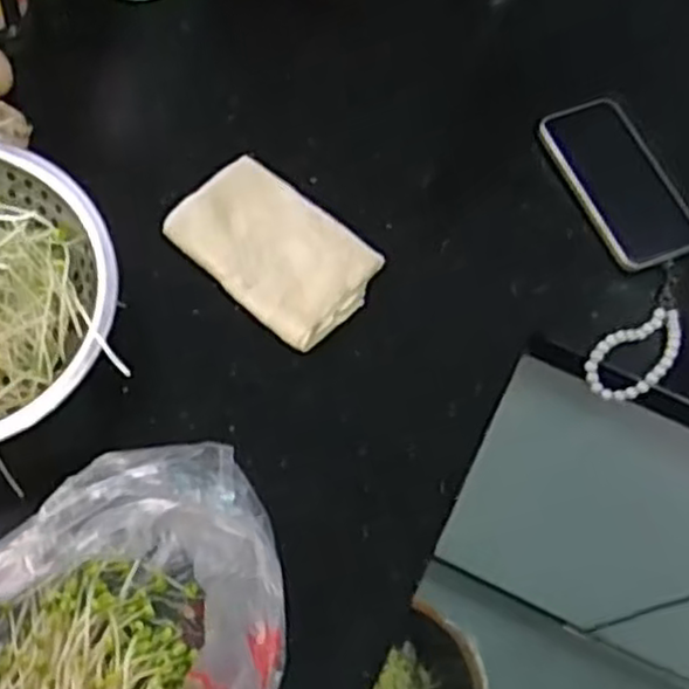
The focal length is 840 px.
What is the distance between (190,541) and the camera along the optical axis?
541 millimetres

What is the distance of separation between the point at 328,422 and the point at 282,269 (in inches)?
5.42

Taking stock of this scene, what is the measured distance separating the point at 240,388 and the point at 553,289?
0.29m

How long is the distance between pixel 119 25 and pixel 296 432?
0.47 meters

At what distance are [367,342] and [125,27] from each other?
41.6 cm

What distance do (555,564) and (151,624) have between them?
1224mm

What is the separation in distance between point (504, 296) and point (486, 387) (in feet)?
0.30

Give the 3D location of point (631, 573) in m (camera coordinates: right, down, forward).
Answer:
(0.497, 0.416, 1.547)

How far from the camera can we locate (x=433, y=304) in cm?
73.9

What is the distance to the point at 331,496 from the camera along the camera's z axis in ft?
2.12

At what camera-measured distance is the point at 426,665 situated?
121.3 cm

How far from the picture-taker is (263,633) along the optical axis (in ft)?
1.55

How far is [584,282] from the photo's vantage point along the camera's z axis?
2.609 feet

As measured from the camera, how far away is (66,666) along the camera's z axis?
52.9 centimetres

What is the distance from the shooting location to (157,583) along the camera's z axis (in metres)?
0.58

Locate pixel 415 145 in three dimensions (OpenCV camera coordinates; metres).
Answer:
(0.059, -0.177, 0.833)

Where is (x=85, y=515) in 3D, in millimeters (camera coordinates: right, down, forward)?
(-159, 105, 489)

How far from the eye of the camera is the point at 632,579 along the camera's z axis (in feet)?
5.08
